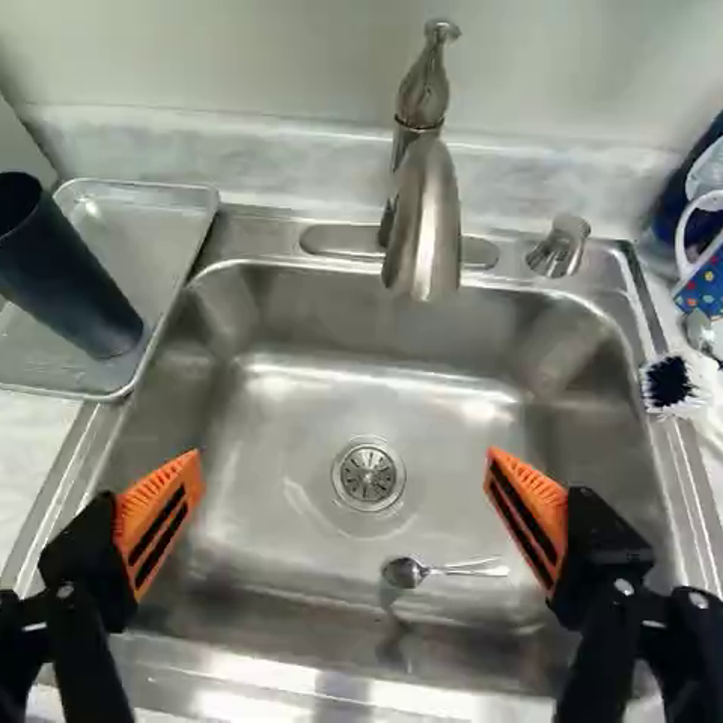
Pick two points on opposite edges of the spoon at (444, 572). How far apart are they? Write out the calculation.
Actual size ≈ 17.2 cm
Edges: (381, 572), (508, 572)
Size in the image = 508 - 381 = 127 px
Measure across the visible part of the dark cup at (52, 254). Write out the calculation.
Actual size ≈ 8.2 cm
Edges: (17, 304), (73, 227)
Size in the image = √((73 - 17)² + (304 - 227)²) = 95 px
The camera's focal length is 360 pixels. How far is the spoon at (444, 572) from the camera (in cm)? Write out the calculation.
Distance from the camera = focal length × actual size / size in the image = 360 × 17.2 / 127 = 48.8 cm
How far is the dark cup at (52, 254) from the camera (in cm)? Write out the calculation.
Distance from the camera = focal length × actual size / size in the image = 360 × 8.2 / 95 = 31.1 cm
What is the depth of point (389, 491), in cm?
54.8
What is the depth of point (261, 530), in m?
0.516
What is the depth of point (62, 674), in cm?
8.4
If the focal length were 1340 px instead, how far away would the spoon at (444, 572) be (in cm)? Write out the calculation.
Distance from the camera = focal length × actual size / size in the image = 1340 × 17.2 / 127 = 181.5 cm
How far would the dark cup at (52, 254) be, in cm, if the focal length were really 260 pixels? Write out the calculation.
Distance from the camera = focal length × actual size / size in the image = 260 × 8.2 / 95 = 22.4 cm
